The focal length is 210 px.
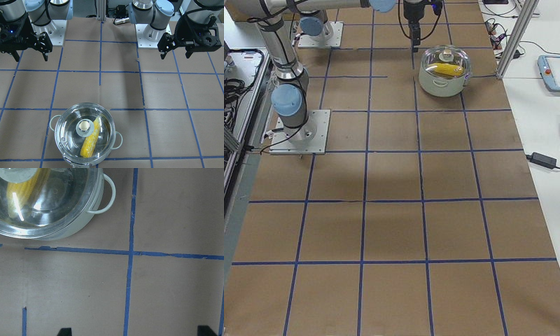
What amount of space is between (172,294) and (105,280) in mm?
166

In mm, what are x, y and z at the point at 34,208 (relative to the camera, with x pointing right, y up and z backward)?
(-160, 90, -429)

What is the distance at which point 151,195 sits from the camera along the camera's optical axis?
1.558 feet

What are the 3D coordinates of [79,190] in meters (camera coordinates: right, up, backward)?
(-0.067, 0.125, -0.422)

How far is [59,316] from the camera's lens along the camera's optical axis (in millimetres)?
498

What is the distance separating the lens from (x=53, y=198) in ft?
1.44

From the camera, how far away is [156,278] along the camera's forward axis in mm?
488

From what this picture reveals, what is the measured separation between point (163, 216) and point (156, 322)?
0.26 m

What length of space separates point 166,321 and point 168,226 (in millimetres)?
232

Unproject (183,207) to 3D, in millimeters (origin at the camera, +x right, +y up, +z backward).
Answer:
(168, 104, -475)

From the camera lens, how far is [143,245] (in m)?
0.48

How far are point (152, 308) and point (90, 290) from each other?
155 millimetres

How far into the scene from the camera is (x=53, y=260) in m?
0.49

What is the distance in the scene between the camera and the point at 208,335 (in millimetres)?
126

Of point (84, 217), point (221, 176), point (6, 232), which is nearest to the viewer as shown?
point (6, 232)

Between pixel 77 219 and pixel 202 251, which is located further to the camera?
pixel 202 251

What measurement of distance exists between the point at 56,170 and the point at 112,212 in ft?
0.48

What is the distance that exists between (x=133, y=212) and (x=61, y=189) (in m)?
0.17

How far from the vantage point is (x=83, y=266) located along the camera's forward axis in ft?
1.60

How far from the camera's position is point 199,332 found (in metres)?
0.14

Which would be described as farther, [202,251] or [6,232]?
[202,251]

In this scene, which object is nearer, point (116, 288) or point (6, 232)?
point (6, 232)

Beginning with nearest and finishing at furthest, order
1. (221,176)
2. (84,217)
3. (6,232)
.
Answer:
(6,232) → (84,217) → (221,176)
